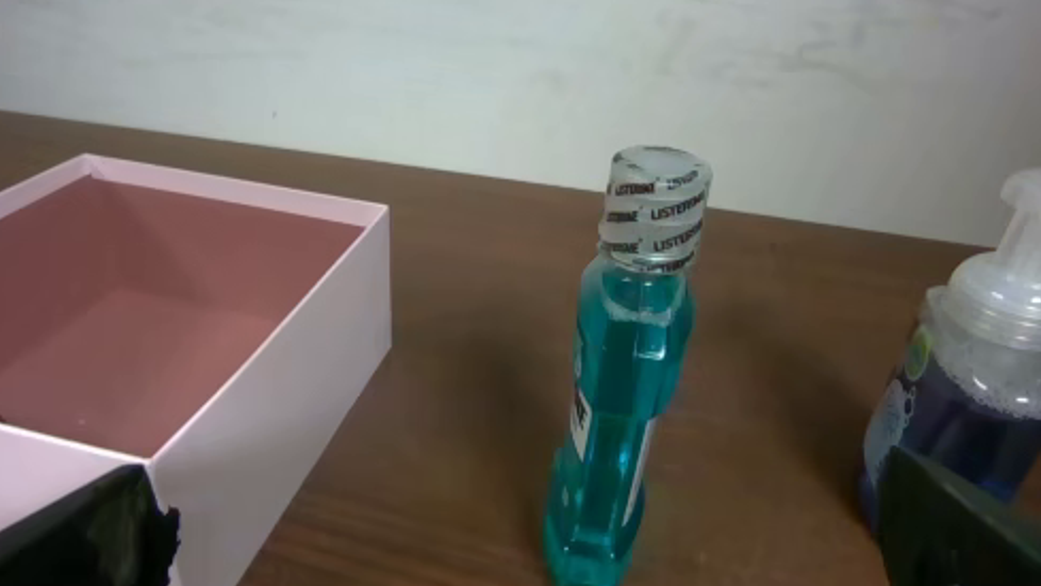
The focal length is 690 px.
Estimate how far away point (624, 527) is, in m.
0.256
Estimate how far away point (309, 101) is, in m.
0.649
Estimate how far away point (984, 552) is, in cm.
6.9
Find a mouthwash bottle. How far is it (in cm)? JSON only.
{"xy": [635, 312], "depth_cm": 21.3}
